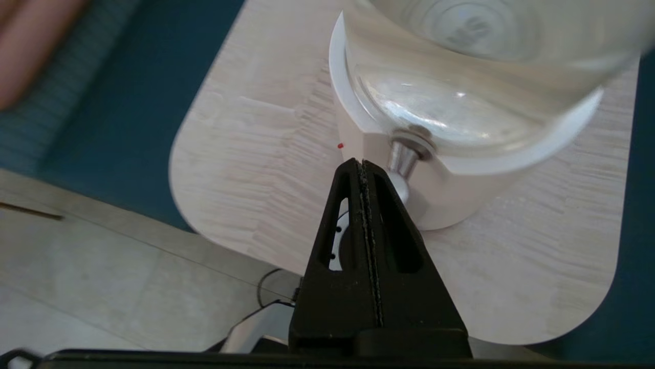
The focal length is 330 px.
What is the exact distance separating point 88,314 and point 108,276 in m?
0.15

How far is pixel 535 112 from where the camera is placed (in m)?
0.19

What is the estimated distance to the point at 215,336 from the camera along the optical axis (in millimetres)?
1159

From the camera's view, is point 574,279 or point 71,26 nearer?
point 574,279

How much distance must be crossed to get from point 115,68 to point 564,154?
112.9cm

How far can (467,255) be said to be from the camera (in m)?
0.44

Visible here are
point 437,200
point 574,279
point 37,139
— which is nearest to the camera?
point 437,200

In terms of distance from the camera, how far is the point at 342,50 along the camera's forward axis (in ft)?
0.87

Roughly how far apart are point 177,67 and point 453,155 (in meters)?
0.94

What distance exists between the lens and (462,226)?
450 millimetres

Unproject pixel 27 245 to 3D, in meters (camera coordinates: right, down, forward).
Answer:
(-1.259, 0.250, 1.371)

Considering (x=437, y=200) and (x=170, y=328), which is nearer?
(x=437, y=200)

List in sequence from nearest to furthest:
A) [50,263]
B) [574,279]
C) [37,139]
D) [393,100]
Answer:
1. [393,100]
2. [574,279]
3. [37,139]
4. [50,263]

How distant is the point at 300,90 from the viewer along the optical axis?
0.54m

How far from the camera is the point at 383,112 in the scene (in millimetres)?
235

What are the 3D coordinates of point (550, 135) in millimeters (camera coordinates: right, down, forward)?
(152, -34, 226)

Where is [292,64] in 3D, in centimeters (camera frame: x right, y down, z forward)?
(-6.2, -20.4, 55.8)

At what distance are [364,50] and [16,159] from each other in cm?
103.8

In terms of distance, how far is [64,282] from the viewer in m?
1.30

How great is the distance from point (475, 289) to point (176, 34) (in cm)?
103.5

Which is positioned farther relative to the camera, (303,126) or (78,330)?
(78,330)

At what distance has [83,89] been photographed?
3.145 feet

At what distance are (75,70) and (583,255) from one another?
123.0cm
